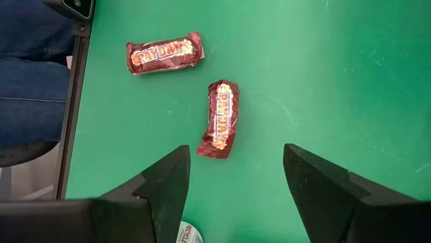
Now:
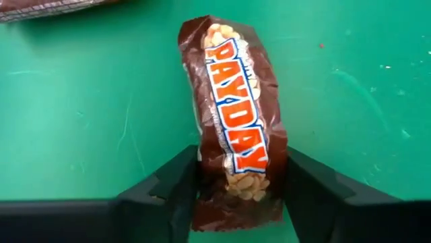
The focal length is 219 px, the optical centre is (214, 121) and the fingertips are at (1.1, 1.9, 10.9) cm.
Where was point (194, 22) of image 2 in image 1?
[216, 81]
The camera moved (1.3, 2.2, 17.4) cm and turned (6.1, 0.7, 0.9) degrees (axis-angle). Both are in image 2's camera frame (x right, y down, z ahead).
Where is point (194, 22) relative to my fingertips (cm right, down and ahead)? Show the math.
Same point in image 1: (216, 81)
Lens distortion: small
With the camera's turn undone = (216, 81) rotated by (-6.1, -0.7, -0.9) degrees = (213, 105)
Shift in y = 105 - 22 = 83 px
Pixels from centre = 105 - 121 = -16 px
Depth = (focal length * move down - pixels from centre * move ahead) / shift = (219 * 2.2 - (-16) * 17.4) / 83 = (481.8 - (-278.4)) / 83 = 760.2 / 83 = 9.2 cm
Right of the camera = (x - centre x) * depth / focal length = (194 - 214) * 9.2 / 219 = -0.8 cm
Down from the camera = (y - centre y) * depth / focal length = (22 - 121) * 9.2 / 219 = -4.2 cm
Offset = (right, down, depth) - fingertips = (-0.8, -4.2, 9.2) - (1.1, 1.9, 10.9) = (-1.9, -6.1, -1.7) cm
Between the fingers? no
